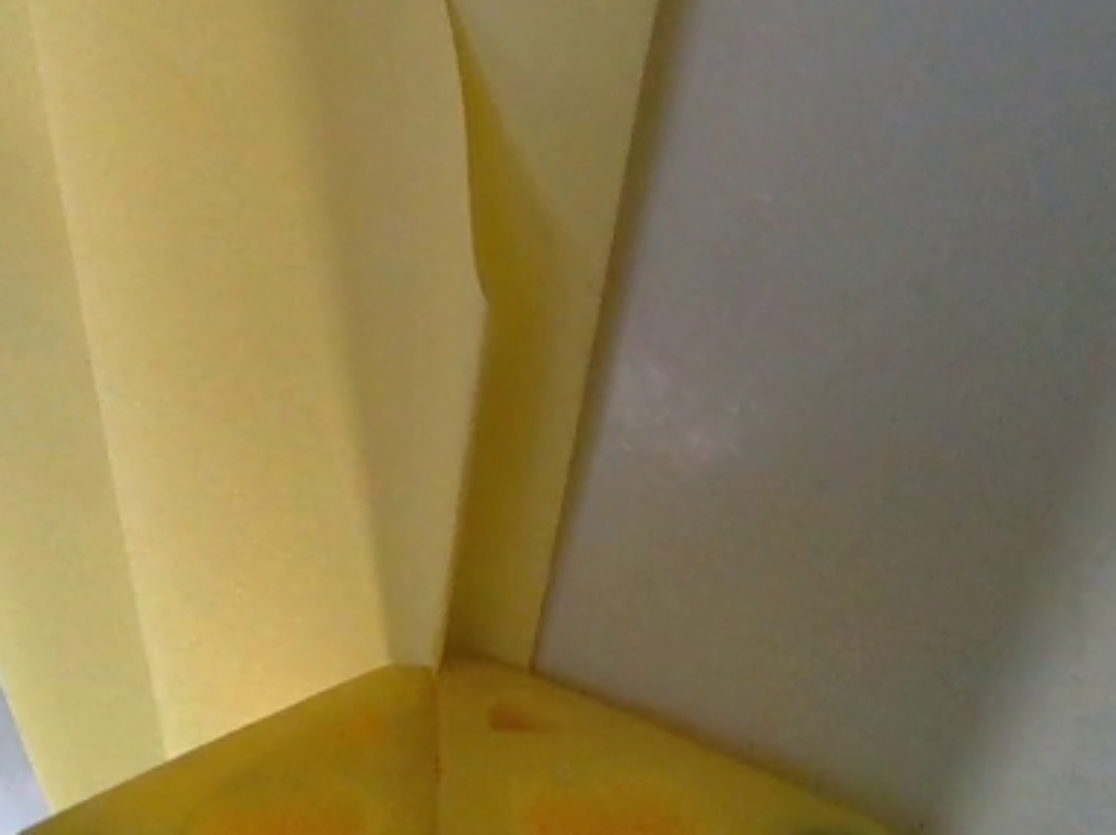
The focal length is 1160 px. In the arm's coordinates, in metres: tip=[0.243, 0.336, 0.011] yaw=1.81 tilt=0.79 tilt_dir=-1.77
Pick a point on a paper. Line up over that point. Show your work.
Paper: at (205, 173)
Spot straight below the gripper: (452, 713)
Error right in the image ≈ -0.021 m
Error up in the image ≈ 0.043 m
Image right, in the arm's axes = (cos(yaw), sin(yaw)) = (cos(1.81), sin(1.81)) = (-0.237, 0.972)
Image up, in the arm's axes = (-sin(yaw), cos(yaw)) = (-0.972, -0.237)
Move = error right × image right + error up × image up = -0.021 × (-0.237, 0.972) + 0.043 × (-0.972, -0.237) = (-0.037, -0.031) m
Target = tip + move = (0.243, 0.336) + (-0.037, -0.031) = (0.206, 0.305) m
Distance to move = √((-0.037)² + (-0.031)²) = 0.048 m
Already lined up (within 0.02 m)? 0.048 ≥ 0.02, so no
